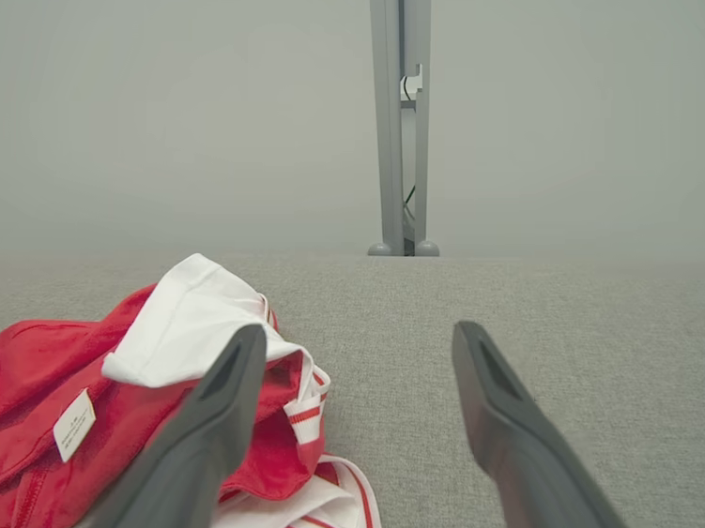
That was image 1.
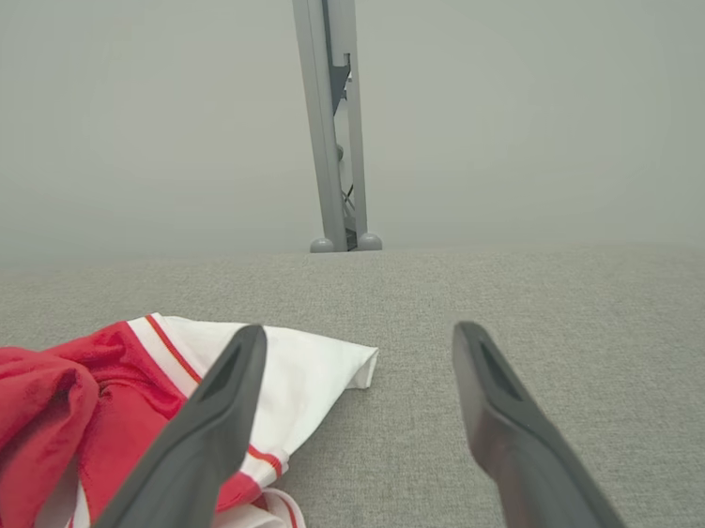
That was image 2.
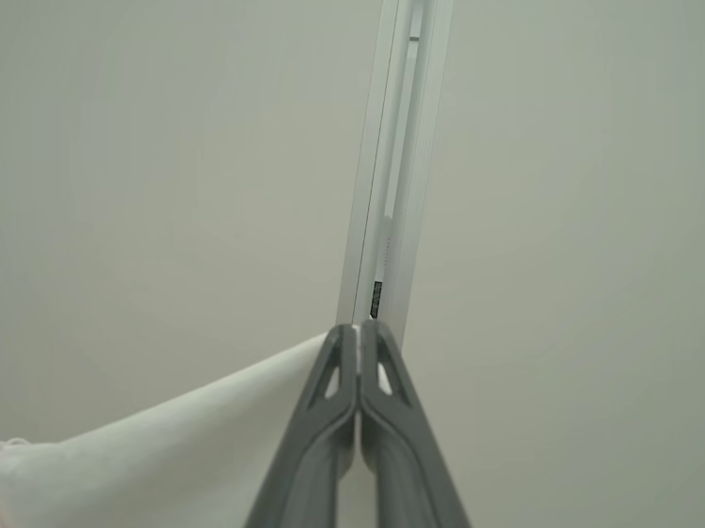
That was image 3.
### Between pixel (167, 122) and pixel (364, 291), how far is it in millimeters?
341

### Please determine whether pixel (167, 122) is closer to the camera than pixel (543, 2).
no

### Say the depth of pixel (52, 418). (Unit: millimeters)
591

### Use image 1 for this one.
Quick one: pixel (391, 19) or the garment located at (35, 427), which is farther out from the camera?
pixel (391, 19)

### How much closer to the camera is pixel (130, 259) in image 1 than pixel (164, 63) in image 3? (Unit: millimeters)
121

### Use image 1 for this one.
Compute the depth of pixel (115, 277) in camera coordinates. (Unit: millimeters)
451

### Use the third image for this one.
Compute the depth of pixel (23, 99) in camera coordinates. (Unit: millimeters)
661

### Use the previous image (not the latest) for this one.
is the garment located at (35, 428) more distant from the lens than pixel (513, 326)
no

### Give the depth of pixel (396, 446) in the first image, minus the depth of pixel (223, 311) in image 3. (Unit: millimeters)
-319

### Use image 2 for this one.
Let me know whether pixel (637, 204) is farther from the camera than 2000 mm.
no

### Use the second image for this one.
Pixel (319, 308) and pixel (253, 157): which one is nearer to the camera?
pixel (319, 308)

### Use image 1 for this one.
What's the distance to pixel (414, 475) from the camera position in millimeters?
229

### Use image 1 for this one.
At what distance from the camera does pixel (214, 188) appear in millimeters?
749

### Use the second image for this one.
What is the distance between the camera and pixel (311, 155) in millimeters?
685

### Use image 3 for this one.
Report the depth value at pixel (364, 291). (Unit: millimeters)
532

